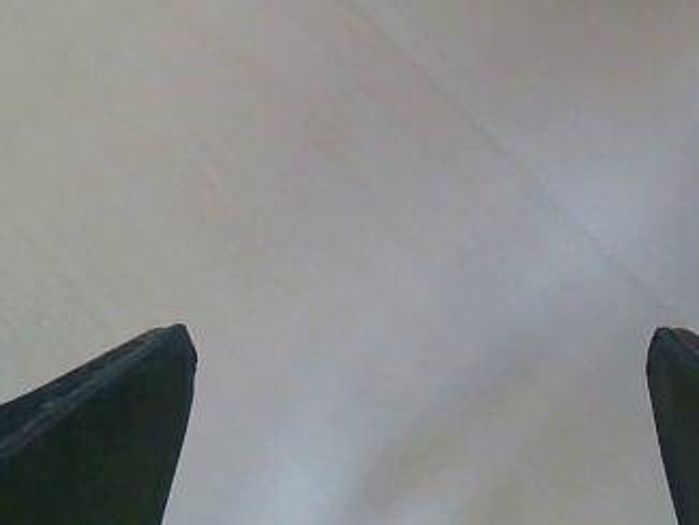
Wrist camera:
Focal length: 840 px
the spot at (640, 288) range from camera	29.8 centimetres
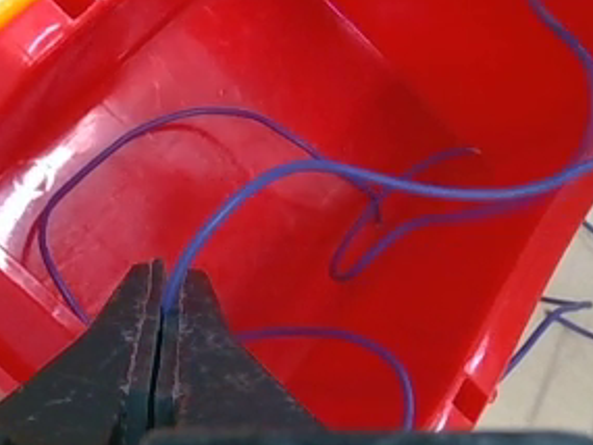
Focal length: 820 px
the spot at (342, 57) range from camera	27.1 centimetres
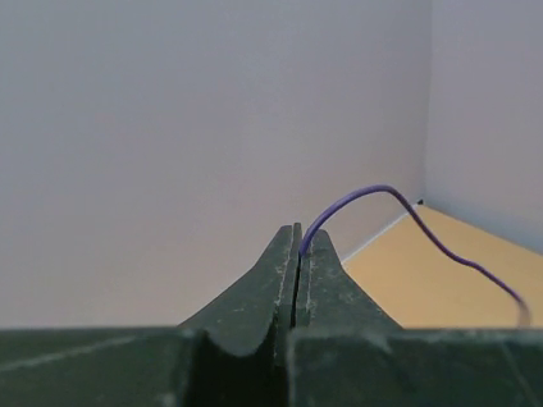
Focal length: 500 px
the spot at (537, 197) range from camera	90.8 centimetres
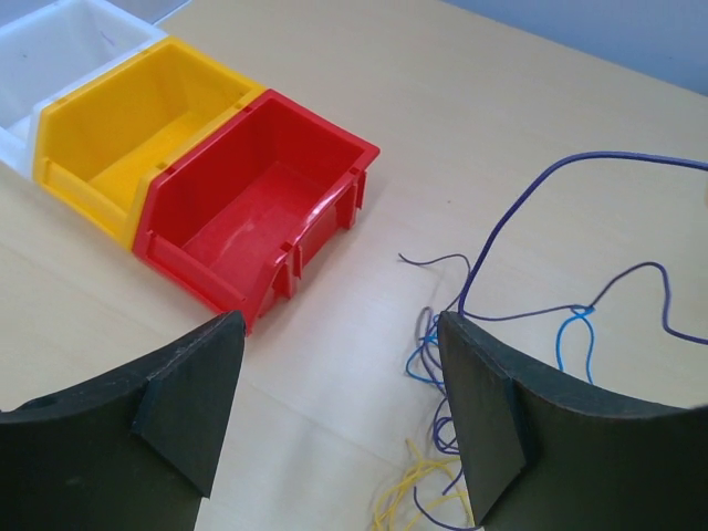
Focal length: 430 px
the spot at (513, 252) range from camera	41.3 centimetres
